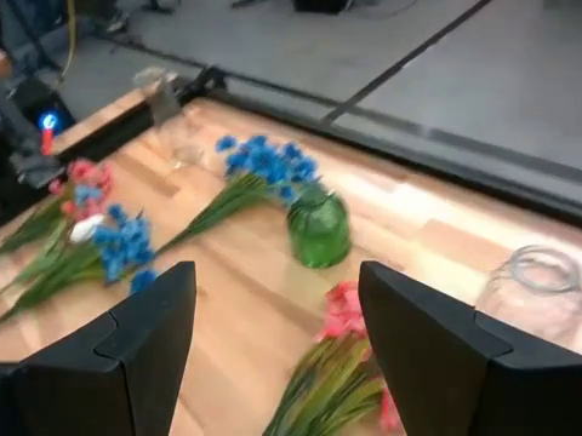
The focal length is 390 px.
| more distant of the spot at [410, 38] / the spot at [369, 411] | the spot at [410, 38] |
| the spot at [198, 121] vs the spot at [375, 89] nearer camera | the spot at [198, 121] |
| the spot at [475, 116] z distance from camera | 1.94m |
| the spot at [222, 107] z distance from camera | 0.70m |
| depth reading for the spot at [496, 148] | 1.77m |
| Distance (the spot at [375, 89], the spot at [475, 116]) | 0.58m |
